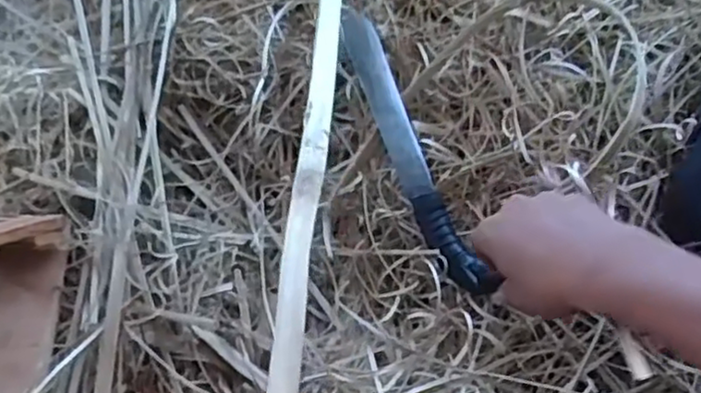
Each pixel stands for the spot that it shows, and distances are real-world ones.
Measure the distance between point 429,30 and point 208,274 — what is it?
381 millimetres

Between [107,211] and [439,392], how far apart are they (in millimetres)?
427

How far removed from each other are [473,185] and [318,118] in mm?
247

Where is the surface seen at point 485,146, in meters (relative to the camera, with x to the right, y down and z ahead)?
(0.148, -0.055, 0.742)

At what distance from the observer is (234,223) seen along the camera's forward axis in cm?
81.3

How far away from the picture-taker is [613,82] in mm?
725

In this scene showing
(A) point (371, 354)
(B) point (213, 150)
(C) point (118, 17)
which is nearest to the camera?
(A) point (371, 354)

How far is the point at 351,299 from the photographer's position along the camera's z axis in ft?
2.471

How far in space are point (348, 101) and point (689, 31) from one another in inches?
15.26

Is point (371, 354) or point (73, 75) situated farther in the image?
point (73, 75)

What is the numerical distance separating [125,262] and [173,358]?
11.6 centimetres

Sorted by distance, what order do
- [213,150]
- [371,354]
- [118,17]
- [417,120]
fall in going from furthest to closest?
1. [118,17]
2. [213,150]
3. [417,120]
4. [371,354]

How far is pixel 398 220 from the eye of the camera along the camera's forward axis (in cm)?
73.7

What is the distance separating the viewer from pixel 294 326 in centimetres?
44.2

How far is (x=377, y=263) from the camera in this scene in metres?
0.734

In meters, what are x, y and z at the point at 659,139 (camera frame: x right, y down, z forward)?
(0.325, -0.060, 0.702)

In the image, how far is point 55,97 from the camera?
886 millimetres

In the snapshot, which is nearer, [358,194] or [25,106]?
[358,194]

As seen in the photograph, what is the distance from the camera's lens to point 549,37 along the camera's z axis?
75.6 centimetres

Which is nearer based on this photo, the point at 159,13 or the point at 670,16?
the point at 670,16

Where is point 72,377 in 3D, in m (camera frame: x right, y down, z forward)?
(-0.288, 0.189, 0.730)

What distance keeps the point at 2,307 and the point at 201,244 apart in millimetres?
224

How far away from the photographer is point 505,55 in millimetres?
774
